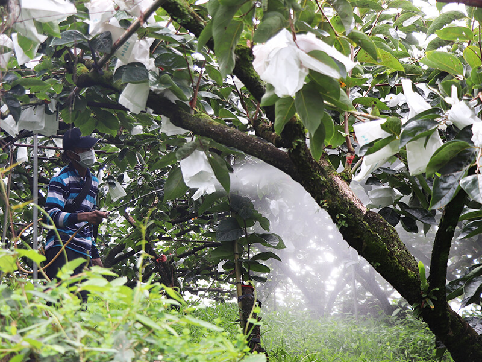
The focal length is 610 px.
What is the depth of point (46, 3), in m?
2.757
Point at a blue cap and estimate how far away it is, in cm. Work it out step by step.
Pixel: (77, 140)
Endpoints: (63, 139), (98, 141)
Size in pixels = √((98 − 63)² + (141 − 139)²) = 35 px
True size ≈ 23.9 cm
Depth = focal length × true size ÷ size in pixels = 610 × 23.9 ÷ 35 = 416.5 cm
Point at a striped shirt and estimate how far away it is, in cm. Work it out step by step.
Pixel: (66, 219)
Endpoints: (66, 166), (75, 250)
Size in pixels = √((75 − 66)² + (250 − 166)²) = 84 px
True size ≈ 58.5 cm
Depth = focal length × true size ÷ size in pixels = 610 × 58.5 ÷ 84 = 424.8 cm
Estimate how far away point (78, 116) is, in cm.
348.6
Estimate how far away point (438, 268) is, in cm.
273.7
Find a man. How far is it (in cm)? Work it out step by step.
Pixel: (74, 207)
Endpoints: (79, 129), (82, 300)
Size in pixels = √((82 − 79)² + (300 − 129)²) = 171 px
True size ≈ 118.0 cm
Depth = focal length × true size ÷ size in pixels = 610 × 118.0 ÷ 171 = 420.9 cm
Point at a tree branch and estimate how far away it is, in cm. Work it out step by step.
Pixel: (444, 247)
Endpoints: (435, 311), (461, 189)
Size in pixels = √((461 − 435)² + (311 − 189)²) = 125 px
True size ≈ 54.8 cm
Depth = focal length × true size ÷ size in pixels = 610 × 54.8 ÷ 125 = 267.4 cm
